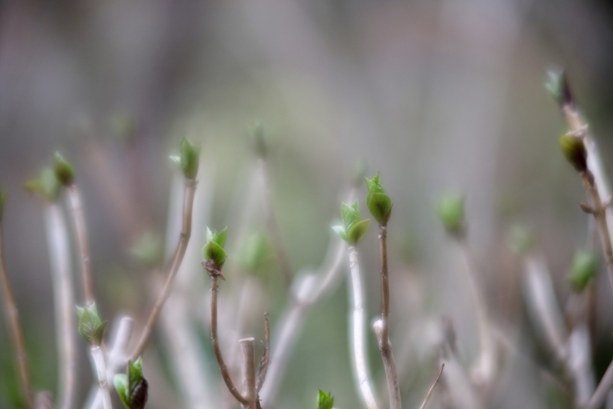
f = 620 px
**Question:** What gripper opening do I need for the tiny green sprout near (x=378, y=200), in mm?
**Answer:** 6

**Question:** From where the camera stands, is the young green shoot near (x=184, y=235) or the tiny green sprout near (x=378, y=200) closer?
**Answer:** tiny green sprout

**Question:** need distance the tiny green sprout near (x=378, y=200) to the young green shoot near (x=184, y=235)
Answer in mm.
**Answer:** 57

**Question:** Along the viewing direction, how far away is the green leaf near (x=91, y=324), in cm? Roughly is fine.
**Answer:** 15

